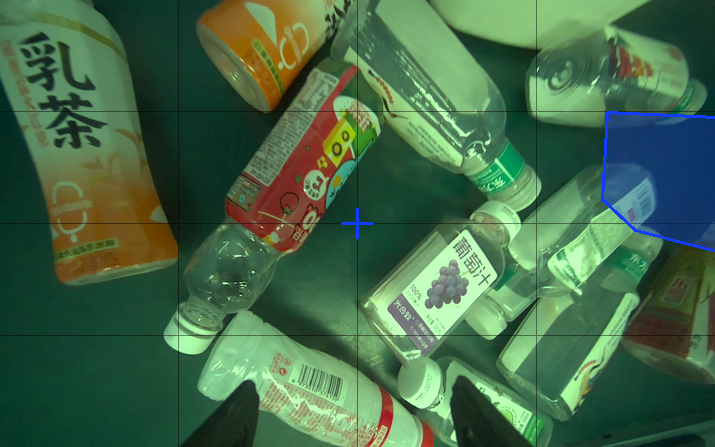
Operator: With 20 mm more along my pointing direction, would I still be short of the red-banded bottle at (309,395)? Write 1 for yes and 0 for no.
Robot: 1
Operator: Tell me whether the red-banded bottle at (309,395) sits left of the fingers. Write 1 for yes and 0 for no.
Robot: 1
